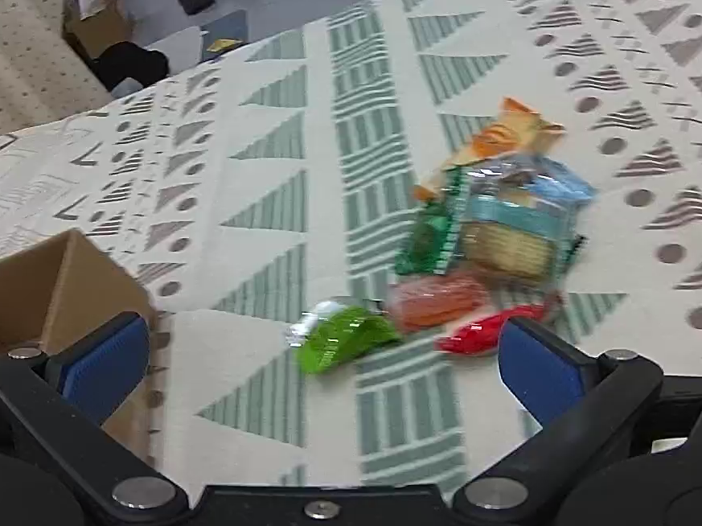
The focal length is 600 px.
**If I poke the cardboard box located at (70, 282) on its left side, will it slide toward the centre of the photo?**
yes

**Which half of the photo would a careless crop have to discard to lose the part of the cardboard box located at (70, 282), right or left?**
left

